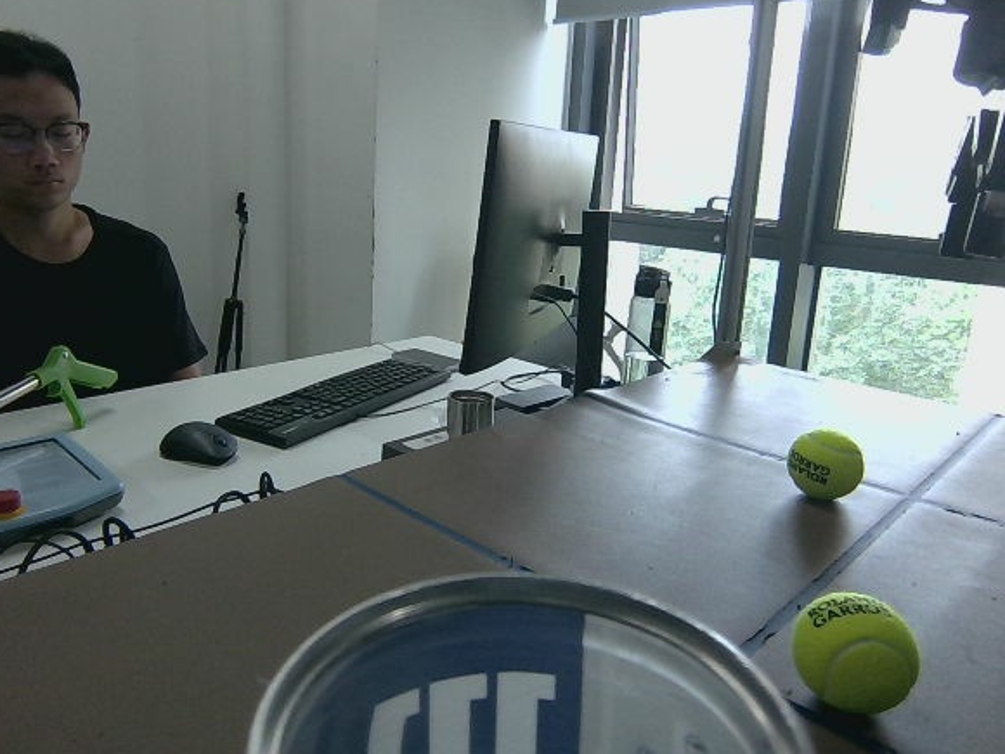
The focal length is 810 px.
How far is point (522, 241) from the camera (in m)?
1.107
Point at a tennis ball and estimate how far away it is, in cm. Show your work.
Pixel: (856, 657)
Endpoints: (815, 692), (896, 612)
Apparent size = √((896 - 815)² + (692 - 612)²) = 114 px
Real size ≈ 6.6 cm
Depth = focal length · real size / apparent size = 810 · 6.6 / 114 = 46.9 cm
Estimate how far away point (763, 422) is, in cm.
101.1
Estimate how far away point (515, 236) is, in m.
1.086
